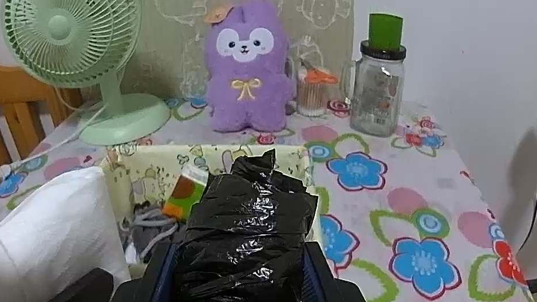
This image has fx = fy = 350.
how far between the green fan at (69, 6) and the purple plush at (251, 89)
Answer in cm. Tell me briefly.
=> From the green fan at (69, 6) to the purple plush at (251, 89) it is 29.1 cm.
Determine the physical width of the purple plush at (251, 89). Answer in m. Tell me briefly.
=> The purple plush at (251, 89) is roughly 0.123 m across.
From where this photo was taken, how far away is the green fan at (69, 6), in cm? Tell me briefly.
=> Along the camera's viewing axis, the green fan at (69, 6) is 39.3 cm out.
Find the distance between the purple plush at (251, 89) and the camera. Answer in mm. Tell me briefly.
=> Seen from the camera, the purple plush at (251, 89) lies at a depth of 528 mm.
